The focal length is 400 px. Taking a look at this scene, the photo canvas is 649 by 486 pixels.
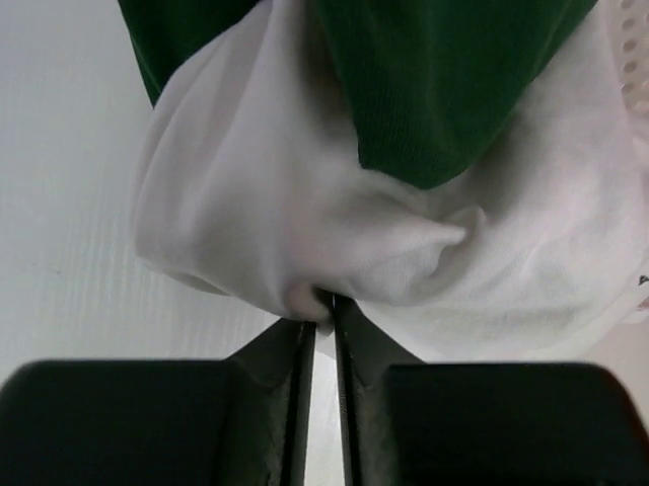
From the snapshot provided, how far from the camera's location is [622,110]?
4.44 inches

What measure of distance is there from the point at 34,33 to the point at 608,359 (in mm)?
359

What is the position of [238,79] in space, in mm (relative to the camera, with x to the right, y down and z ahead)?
(-23, -43, 101)

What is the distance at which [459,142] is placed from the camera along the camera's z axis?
9.5 cm

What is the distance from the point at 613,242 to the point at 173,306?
175 mm

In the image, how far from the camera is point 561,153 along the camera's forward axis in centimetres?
10.6

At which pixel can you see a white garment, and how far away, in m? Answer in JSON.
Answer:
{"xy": [284, 223], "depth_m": 0.103}

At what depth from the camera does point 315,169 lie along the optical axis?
3.97 inches

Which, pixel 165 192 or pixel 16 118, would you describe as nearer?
pixel 165 192

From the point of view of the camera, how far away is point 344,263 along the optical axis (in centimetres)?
10.5

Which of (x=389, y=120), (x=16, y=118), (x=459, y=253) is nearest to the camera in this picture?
(x=389, y=120)

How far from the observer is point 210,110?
10.3 centimetres

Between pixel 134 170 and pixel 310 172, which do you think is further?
pixel 134 170

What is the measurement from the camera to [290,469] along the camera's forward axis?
2.73 inches

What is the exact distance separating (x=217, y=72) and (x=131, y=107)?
0.099m

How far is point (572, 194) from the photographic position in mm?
103

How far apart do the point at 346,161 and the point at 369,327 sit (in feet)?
0.140

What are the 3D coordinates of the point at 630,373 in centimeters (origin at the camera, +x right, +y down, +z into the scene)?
(20.0, 8.4, 26.0)
